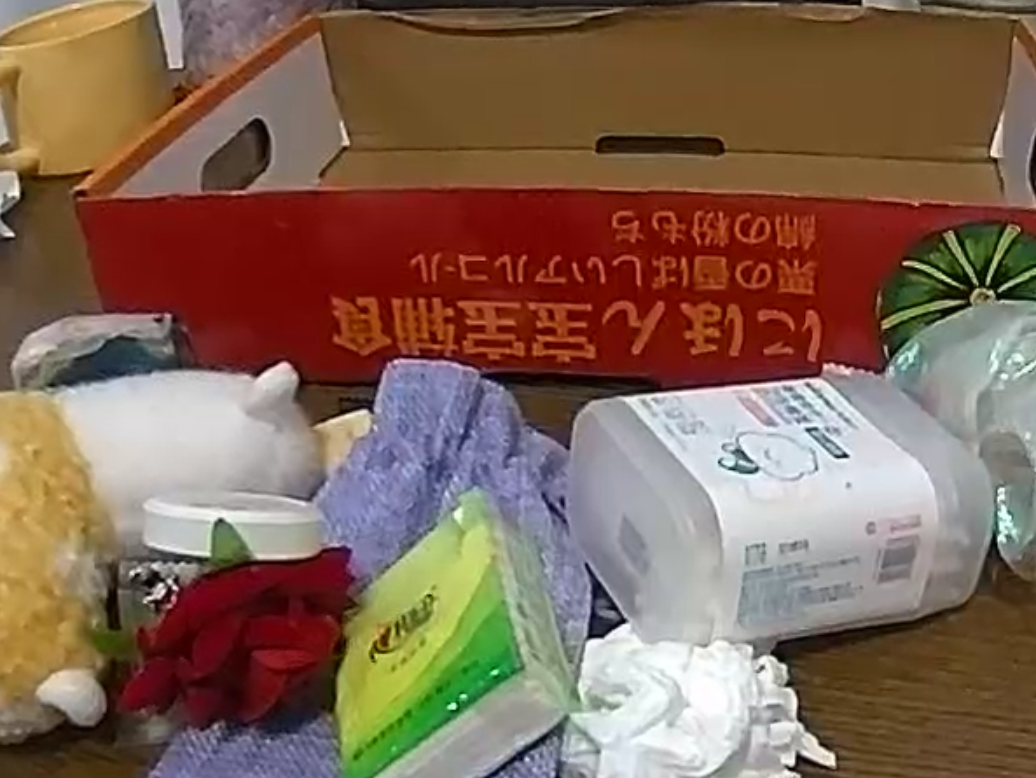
Suppose a pointer is wrongly resting on the green packet @ (458, 675) instead of the tissue @ (682, 731). To fix it, should it slide left or right in the picture?
Answer: right
Which vertical edge of the picture, left or right, is furthest from the tissue @ (682, 731)?
Answer: left
